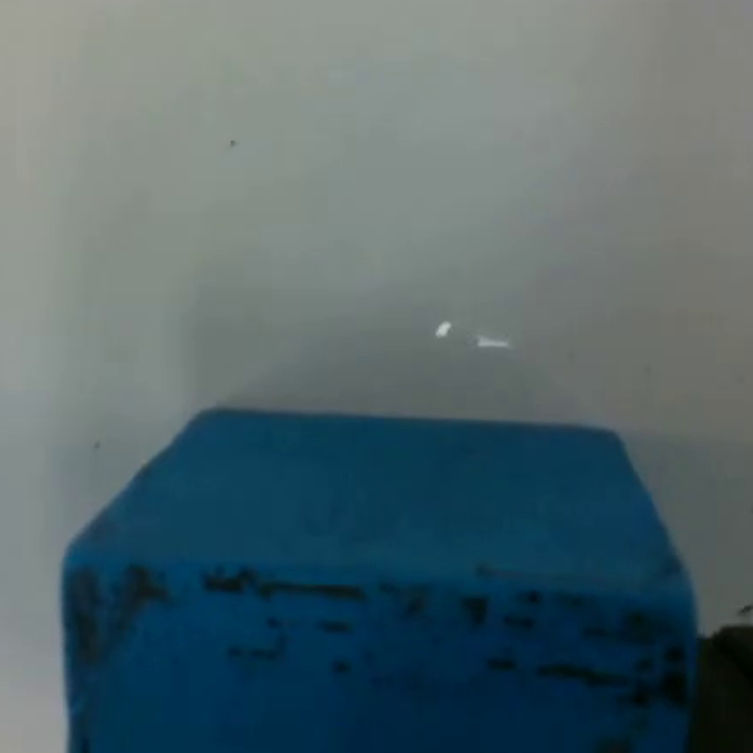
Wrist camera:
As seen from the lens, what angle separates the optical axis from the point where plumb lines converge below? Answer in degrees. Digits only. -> 12
